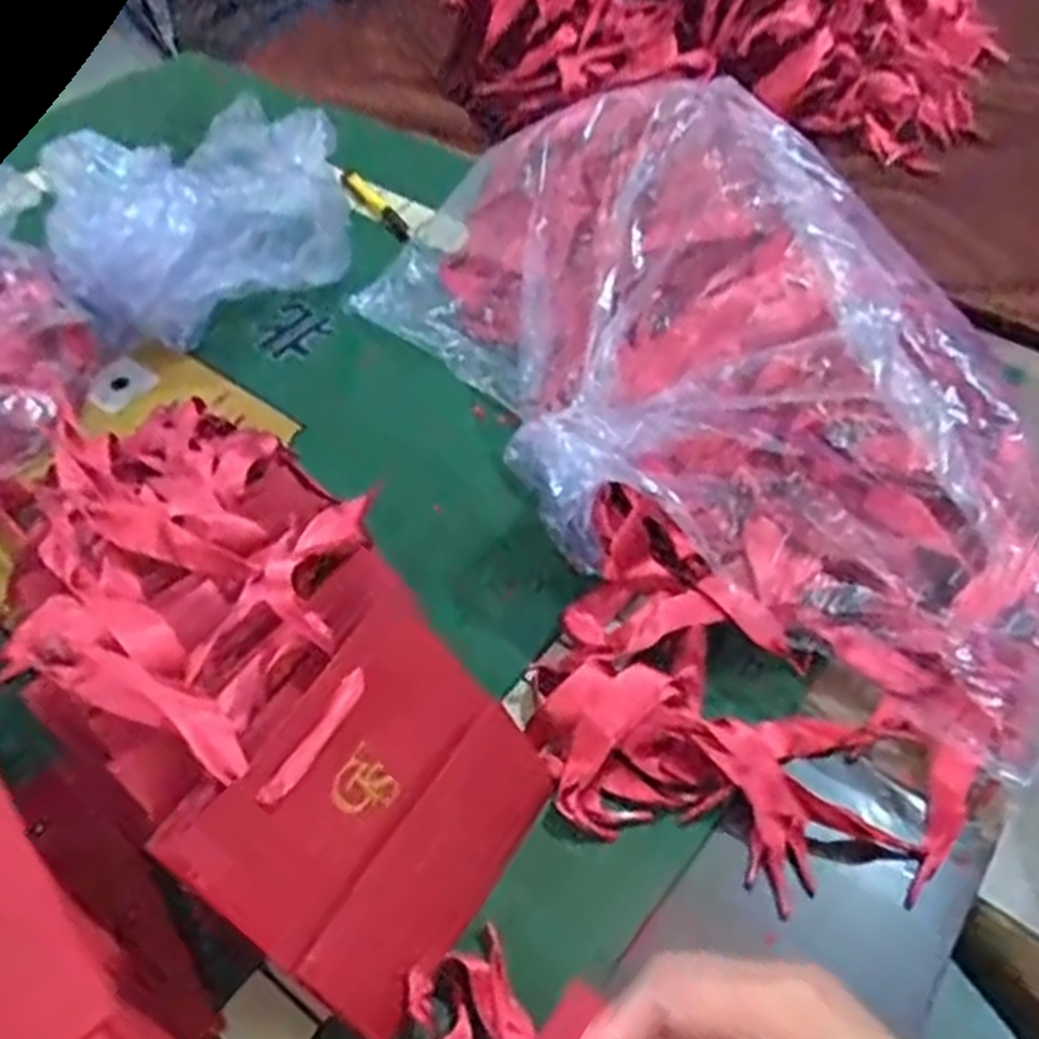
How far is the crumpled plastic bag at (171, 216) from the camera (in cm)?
69.8
